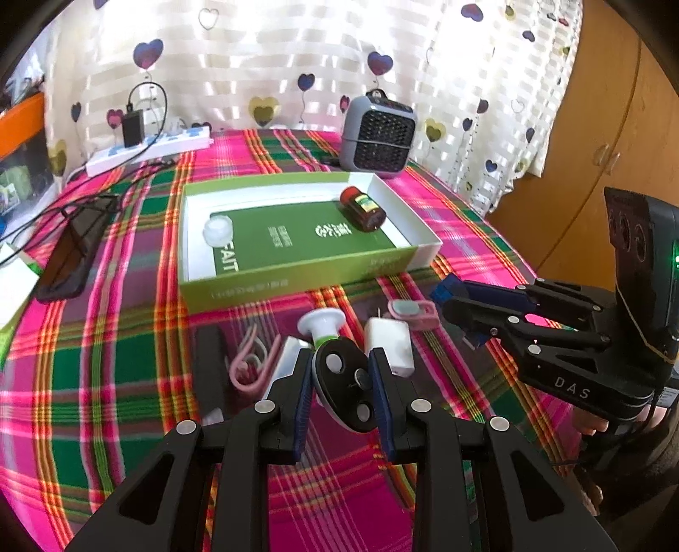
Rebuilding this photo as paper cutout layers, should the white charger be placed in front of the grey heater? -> yes
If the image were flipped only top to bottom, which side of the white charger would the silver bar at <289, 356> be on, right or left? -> left
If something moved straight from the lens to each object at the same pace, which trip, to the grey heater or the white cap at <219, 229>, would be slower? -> the grey heater
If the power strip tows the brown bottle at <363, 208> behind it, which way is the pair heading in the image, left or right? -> left
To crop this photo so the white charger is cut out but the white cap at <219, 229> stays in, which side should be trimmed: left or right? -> right
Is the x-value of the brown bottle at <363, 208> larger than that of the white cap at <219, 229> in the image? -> yes
